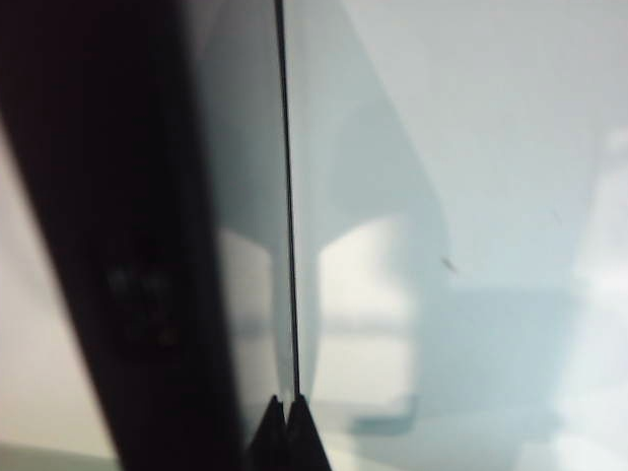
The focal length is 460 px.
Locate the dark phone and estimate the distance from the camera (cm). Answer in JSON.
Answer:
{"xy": [109, 228], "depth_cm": 13.2}

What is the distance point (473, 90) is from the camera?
10.4 centimetres

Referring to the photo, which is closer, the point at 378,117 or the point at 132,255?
the point at 378,117

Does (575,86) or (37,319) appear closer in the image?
(575,86)

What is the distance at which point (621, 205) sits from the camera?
0.372ft

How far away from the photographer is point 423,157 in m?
0.113

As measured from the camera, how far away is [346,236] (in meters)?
0.127

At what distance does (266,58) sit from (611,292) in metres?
0.109

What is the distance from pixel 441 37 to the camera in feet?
0.324

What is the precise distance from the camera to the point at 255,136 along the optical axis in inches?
4.55

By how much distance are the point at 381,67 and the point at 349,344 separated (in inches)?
3.31

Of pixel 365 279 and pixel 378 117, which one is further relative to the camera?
pixel 365 279

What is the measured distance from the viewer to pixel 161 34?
4.04 inches

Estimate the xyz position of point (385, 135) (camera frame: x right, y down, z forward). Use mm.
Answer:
(17, -24, 111)

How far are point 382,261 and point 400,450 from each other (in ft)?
0.266

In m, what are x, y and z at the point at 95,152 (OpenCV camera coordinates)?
(-0.056, -0.021, 0.119)

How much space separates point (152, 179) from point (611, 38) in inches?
4.35

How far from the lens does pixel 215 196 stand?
123 mm
